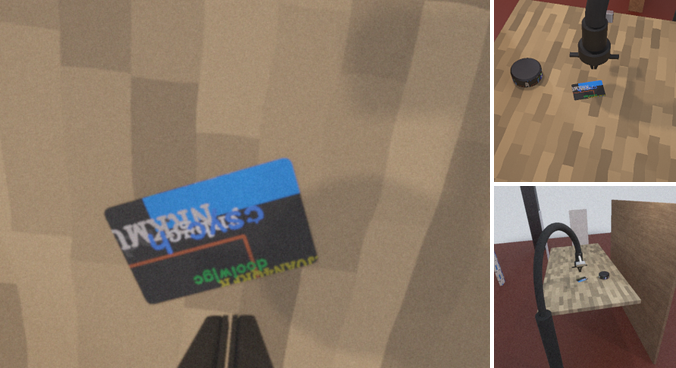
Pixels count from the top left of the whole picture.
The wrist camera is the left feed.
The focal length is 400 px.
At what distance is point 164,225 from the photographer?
0.182 meters

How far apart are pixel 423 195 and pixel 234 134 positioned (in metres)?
0.087

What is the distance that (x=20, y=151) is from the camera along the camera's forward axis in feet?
0.563

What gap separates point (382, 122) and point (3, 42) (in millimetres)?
150

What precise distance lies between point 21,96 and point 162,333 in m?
0.127

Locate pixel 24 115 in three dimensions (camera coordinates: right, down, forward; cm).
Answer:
(-8.9, -2.8, 16.6)

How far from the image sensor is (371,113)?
0.533 feet

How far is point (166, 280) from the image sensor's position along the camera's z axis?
0.633 ft

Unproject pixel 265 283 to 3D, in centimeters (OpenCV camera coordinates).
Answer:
(1.0, 4.8, 19.4)

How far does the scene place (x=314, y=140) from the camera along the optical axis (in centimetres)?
16.7

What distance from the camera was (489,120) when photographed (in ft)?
0.532

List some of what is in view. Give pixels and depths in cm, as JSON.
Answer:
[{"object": "card", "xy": [215, 231], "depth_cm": 18.3}]

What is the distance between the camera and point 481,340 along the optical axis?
204mm

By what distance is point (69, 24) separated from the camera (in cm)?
15.3
